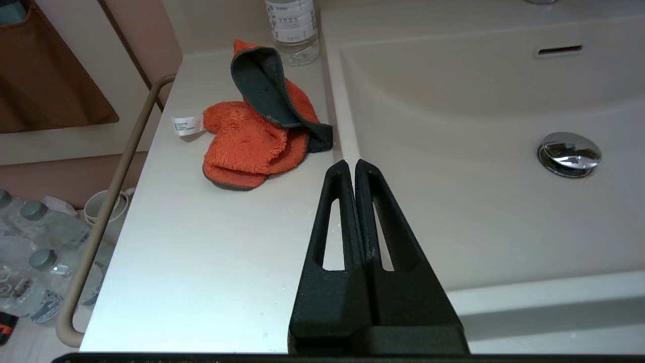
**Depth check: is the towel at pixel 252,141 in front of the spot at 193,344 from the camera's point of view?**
No

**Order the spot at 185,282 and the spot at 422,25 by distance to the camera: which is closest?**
The spot at 185,282

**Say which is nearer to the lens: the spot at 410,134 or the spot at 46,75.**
The spot at 410,134

